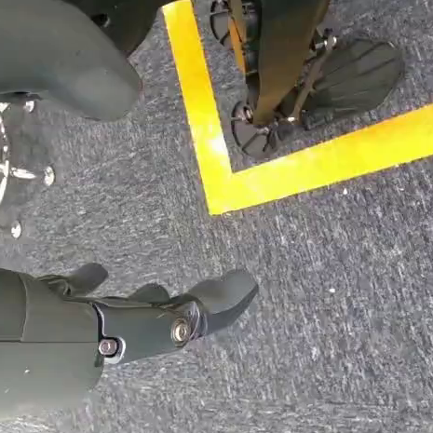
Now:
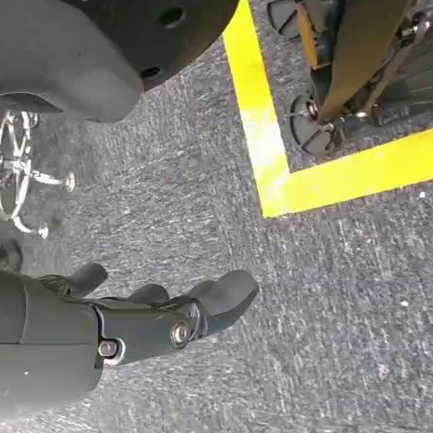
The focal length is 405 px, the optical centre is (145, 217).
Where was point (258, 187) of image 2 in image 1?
[204, 187]
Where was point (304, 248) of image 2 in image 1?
[245, 242]
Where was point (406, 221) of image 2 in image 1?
[332, 215]
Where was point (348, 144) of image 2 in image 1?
[283, 146]
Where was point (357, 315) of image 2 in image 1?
[292, 303]
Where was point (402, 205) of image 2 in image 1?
[329, 201]
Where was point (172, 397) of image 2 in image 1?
[127, 391]
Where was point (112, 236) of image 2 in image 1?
[68, 236]
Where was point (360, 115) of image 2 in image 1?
[290, 119]
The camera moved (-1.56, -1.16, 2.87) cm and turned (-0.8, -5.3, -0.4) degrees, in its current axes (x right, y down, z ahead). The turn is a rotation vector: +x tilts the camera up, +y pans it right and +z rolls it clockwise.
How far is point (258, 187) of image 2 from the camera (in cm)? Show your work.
Match in image 1: (204, 187)
Lens distortion: small
With the camera's turn undone = (204, 187) rotated by (0.8, 5.3, 0.4) degrees = (243, 181)
Disparity in x = 243 - 258 = -15 px
Pixels from centre = 243 - 145 = 98 px
Depth = (focal length × move right - pixels from centre × move ahead) / disparity = (405 × (-1.56) - 98 × 2.87) / (-15) = (-631.8 - 281.26) / (-15) = -913.06 / (-15) = 60.9 cm
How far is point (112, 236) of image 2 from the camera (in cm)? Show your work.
Match in image 1: (68, 236)
Lens distortion: small
With the camera's turn undone = (68, 236) rotated by (0.8, 5.3, 0.4) degrees = (106, 230)
Disparity in x = 106 - 112 = -6 px, too small to triangulate
Depth by eye ≈ 86.0 cm
